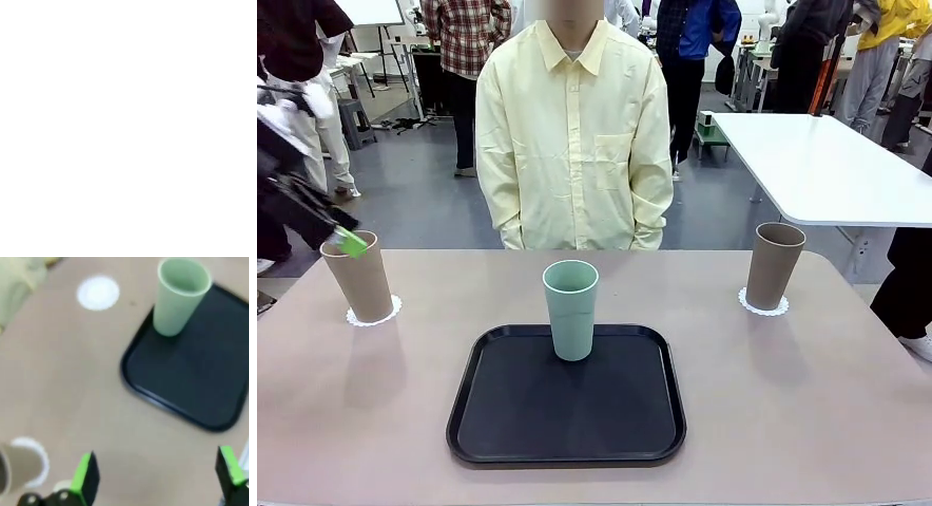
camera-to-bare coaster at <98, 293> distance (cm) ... 47.7
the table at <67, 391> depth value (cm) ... 41.9
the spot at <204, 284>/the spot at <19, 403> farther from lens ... spot at <19, 403>
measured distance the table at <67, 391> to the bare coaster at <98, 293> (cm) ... 23.7
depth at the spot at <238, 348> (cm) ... 43.8
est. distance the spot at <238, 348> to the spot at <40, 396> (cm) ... 43.8
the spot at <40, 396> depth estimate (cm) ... 41.6
